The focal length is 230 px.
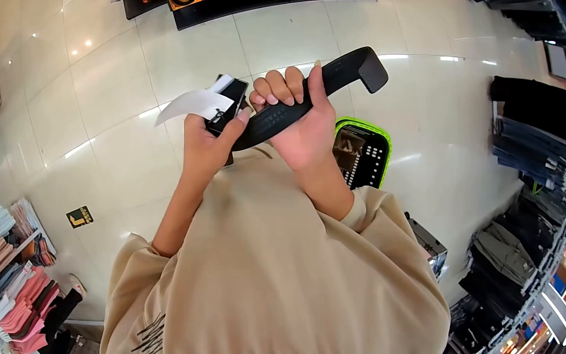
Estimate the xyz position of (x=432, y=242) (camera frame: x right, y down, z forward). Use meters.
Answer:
(1.135, 0.450, 1.438)

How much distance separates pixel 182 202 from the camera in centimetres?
29.8

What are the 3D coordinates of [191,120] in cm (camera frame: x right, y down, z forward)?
(-11.0, -7.2, 26.8)

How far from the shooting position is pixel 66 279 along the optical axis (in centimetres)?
147.0

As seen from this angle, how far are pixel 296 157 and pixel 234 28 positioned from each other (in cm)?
126.5

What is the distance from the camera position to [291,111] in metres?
0.274

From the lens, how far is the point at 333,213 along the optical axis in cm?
36.2

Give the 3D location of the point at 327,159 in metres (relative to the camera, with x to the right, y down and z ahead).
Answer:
(0.058, -0.023, 0.301)

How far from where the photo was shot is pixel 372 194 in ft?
1.363

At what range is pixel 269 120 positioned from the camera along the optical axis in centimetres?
28.0

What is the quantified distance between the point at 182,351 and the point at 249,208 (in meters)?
0.223

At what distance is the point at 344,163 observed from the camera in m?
1.486

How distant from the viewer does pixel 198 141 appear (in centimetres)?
26.9

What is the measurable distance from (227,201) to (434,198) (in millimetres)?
2456

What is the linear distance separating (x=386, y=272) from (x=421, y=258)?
0.248 feet

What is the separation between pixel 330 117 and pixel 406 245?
0.676ft

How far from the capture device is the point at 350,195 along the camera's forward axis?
37.3 centimetres
